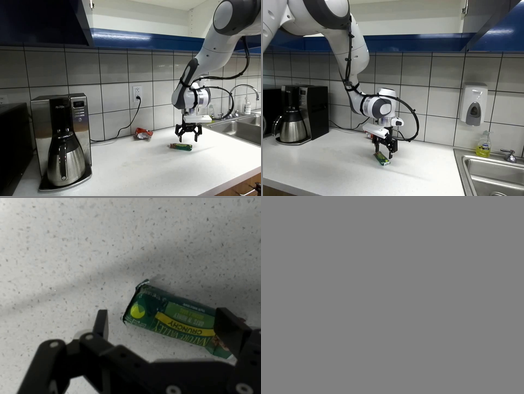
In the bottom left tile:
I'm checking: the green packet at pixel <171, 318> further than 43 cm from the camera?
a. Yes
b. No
b.
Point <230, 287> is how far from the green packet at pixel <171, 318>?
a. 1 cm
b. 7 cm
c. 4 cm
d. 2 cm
b.
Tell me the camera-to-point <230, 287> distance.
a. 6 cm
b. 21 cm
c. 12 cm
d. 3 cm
b.
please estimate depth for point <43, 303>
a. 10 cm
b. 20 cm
b.
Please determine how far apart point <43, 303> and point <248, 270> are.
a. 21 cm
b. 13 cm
a.
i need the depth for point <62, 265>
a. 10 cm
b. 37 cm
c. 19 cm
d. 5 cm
c.
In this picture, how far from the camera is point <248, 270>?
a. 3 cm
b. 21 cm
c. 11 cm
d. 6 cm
b.
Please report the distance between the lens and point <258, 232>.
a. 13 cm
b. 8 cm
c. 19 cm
c.
